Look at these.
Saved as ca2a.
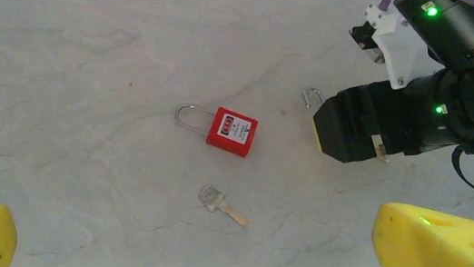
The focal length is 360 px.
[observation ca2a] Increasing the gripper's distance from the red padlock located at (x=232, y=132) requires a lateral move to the left.
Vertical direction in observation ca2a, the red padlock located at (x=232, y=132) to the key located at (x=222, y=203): down.
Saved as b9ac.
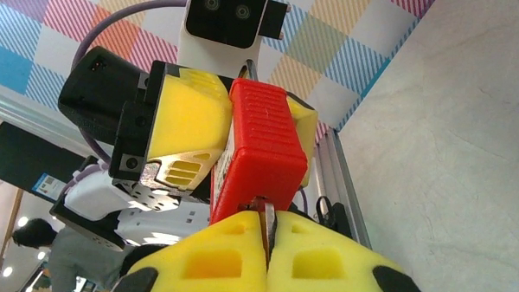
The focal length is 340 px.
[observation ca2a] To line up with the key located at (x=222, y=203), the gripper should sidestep right.
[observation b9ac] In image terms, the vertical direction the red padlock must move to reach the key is down.
